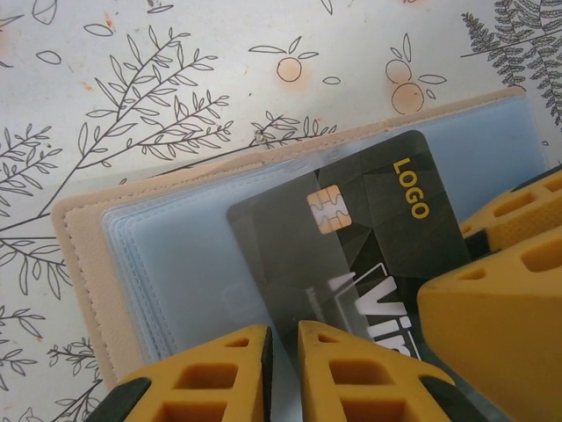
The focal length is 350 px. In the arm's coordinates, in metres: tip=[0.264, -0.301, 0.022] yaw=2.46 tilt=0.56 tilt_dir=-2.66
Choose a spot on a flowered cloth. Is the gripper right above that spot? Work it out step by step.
Flowered cloth: pixel (176, 78)
Going straight down, the gripper lands at: (283, 338)
Error right in the image ≈ -0.029 m
Error up in the image ≈ 0.076 m
Image right, in the arm's axes = (cos(yaw), sin(yaw)) = (cos(2.46), sin(2.46)) = (-0.777, 0.630)
Image up, in the arm's axes = (-sin(yaw), cos(yaw)) = (-0.630, -0.777)
Move = error right * image right + error up * image up = -0.029 * (-0.777, 0.630) + 0.076 * (-0.630, -0.777) = (-0.025, -0.077) m
New position = tip + move = (0.264, -0.301) + (-0.025, -0.077) = (0.239, -0.378) m
Distance to move = sqrt((-0.025)^2 + (-0.077)^2) = 0.081 m
Lined up (within 0.02 m)? 0.081 >= 0.02, so no
